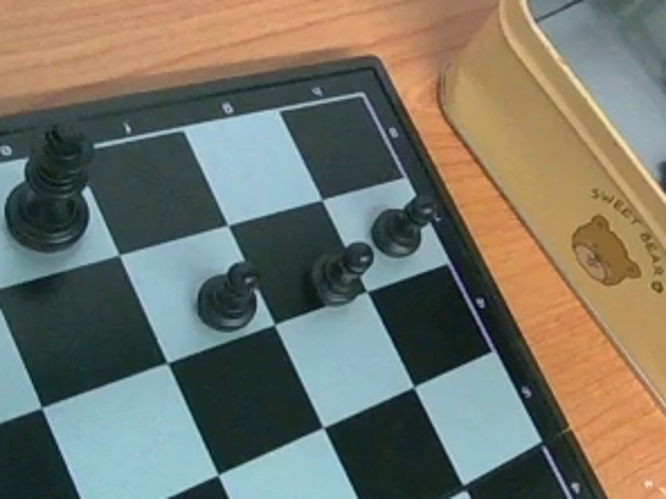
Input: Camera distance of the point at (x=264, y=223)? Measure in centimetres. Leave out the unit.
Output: 26.0
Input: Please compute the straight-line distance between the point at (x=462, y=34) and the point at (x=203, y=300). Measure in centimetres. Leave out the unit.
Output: 17.0
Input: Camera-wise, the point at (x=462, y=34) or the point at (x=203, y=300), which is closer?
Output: point at (x=203, y=300)
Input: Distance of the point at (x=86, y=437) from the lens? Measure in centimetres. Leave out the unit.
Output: 21.7
